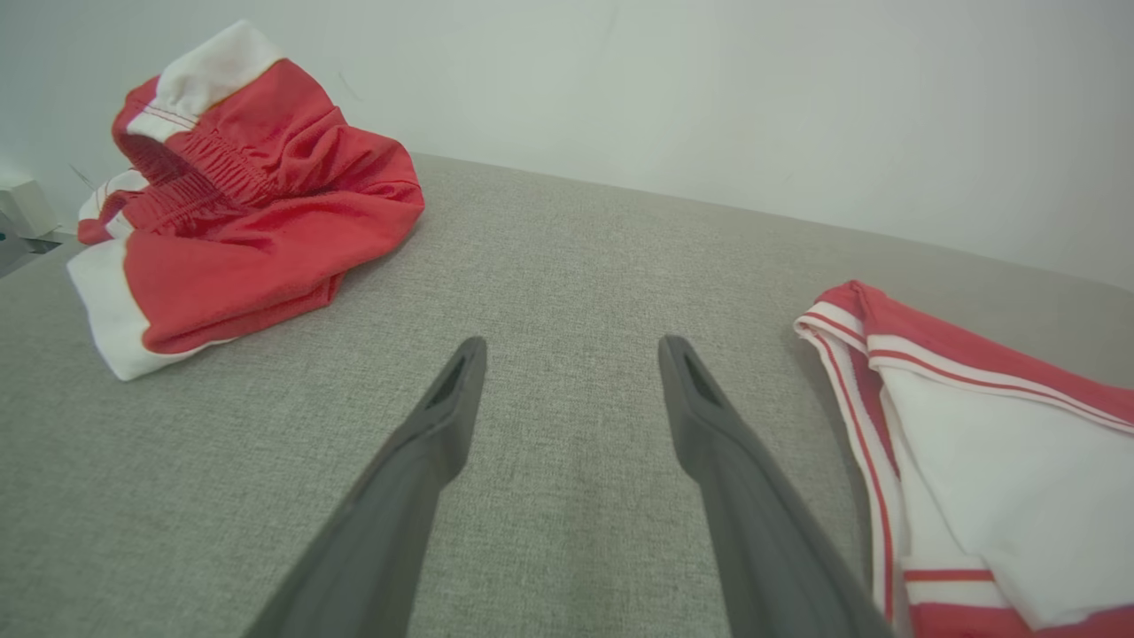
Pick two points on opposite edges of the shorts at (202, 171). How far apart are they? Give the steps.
True span ~ 12.7 cm
Edge pixels: (146, 82), (294, 317)
Span in pixels = sqrt((294 - 146)**2 + (317 - 82)**2) = 278 px
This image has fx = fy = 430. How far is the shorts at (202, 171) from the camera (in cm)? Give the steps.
Distance = focal length * true span / span in pixels = 430 * 12.7 / 278 = 19.6 cm
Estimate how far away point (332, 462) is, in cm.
15.9
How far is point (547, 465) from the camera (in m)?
0.169
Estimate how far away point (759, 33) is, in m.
0.467
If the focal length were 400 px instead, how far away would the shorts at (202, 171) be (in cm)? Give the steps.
Distance = focal length * true span / span in pixels = 400 * 12.7 / 278 = 18.3 cm
